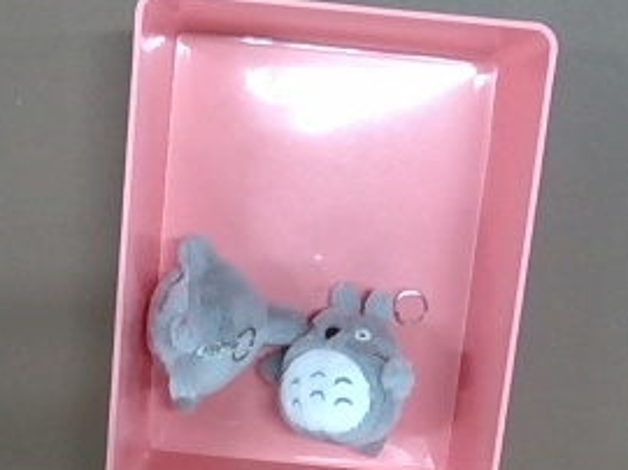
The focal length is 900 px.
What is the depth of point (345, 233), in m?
0.630
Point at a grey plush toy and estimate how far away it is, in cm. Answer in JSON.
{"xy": [212, 324], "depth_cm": 56.5}
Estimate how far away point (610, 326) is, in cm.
63.8
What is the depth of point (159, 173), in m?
0.606
